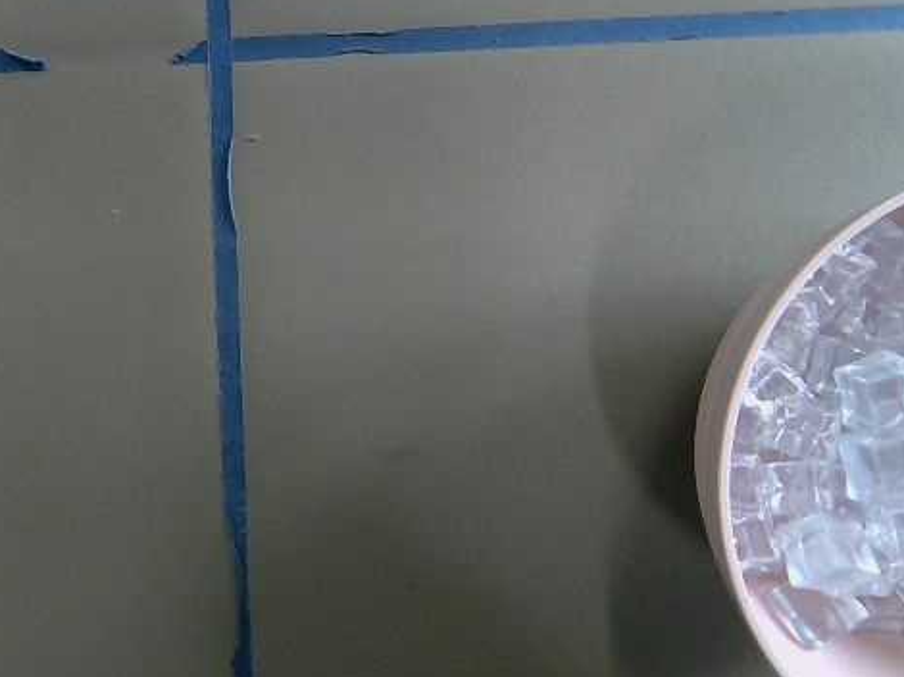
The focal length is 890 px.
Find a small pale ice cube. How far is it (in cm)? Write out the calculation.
Position in the image: (885, 387)
Edge pixels: (879, 353), (887, 435)
Size in pixels = sqrt((887 - 879)**2 + (435 - 353)**2) = 82 px
Physical size ~ 3.0 cm
Distance from the camera = focal length * physical size / size in pixels = 890 * 3.0 / 82 = 32.6 cm
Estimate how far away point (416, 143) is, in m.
0.370
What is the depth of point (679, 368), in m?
0.370
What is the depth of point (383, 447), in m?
0.375
